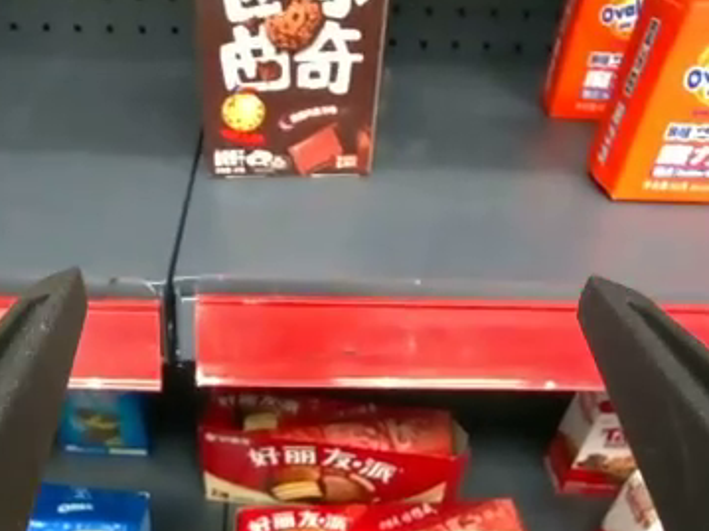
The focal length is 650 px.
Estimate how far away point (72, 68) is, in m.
0.437
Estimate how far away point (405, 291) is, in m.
0.261
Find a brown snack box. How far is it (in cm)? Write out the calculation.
Position in the image: (293, 60)
Endpoints: (204, 67), (380, 67)
Apparent size = 380 − 204 = 176 px
True size ≈ 7.9 cm
Depth = focal length × true size ÷ apparent size = 650 × 7.9 ÷ 176 = 29.2 cm
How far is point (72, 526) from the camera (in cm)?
46.0
